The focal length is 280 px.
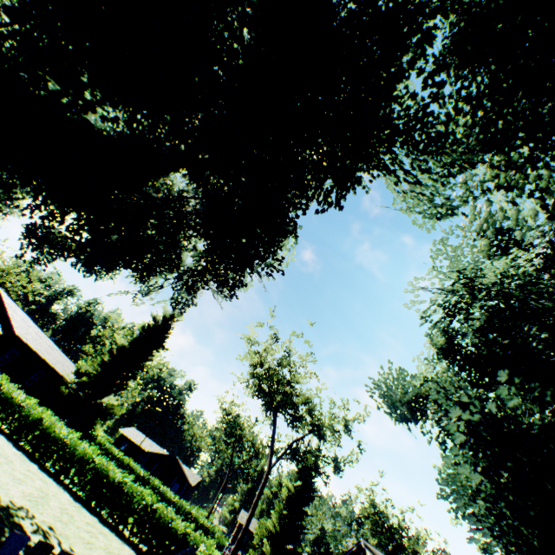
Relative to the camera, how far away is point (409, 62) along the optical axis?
795 cm

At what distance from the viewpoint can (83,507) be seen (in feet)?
45.8

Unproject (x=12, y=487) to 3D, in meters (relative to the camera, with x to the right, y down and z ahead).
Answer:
(-9.74, 7.73, 10.20)

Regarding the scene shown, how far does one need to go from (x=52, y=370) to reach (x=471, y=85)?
43.2 m

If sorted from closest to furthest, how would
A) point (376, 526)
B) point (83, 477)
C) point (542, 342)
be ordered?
point (542, 342) → point (83, 477) → point (376, 526)

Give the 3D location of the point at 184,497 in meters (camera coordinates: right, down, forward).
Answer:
(-19.67, 46.39, 58.56)

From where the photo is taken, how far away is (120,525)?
618 inches

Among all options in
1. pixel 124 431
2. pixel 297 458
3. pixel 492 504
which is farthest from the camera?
pixel 124 431

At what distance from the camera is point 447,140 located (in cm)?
1012

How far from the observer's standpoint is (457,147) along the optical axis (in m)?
11.7

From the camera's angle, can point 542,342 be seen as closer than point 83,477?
Yes

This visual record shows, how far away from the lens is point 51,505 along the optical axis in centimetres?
1131

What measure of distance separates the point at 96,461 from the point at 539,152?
25729 millimetres

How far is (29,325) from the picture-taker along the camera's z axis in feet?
100

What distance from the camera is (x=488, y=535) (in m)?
13.9

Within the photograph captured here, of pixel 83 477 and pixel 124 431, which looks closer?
pixel 83 477

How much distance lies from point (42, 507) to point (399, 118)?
60.9 feet

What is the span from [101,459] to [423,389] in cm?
2017

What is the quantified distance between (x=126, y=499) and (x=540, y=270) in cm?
2648

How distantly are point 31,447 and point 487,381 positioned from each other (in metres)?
26.2

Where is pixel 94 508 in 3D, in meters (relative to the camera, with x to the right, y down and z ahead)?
(-9.68, 12.19, 14.64)

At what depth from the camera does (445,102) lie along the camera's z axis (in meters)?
11.5
